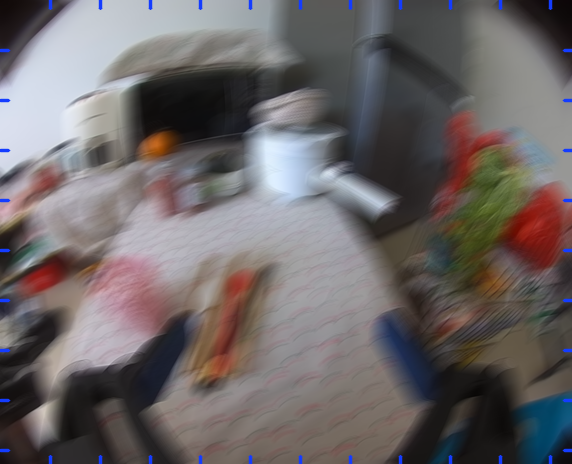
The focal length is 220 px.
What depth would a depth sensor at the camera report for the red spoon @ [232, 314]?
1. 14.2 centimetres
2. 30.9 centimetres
2.
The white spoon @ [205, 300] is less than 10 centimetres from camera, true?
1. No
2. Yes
1.
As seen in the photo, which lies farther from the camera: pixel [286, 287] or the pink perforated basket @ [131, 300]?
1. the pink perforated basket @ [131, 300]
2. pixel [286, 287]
2.
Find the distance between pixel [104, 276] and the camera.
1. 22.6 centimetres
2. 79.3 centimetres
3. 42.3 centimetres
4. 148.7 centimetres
1.
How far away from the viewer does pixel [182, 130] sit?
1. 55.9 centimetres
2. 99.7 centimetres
1.
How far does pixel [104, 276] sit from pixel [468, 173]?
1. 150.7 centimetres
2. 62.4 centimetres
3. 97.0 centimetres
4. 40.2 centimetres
2.
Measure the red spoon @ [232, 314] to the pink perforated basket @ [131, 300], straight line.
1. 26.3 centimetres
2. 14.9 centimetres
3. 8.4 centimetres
2.
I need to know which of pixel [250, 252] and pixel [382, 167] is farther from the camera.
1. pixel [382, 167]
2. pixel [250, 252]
1.
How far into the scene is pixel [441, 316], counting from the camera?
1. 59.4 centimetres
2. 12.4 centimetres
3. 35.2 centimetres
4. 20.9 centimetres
3.
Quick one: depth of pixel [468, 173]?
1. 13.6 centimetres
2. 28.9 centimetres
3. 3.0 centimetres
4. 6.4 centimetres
2.
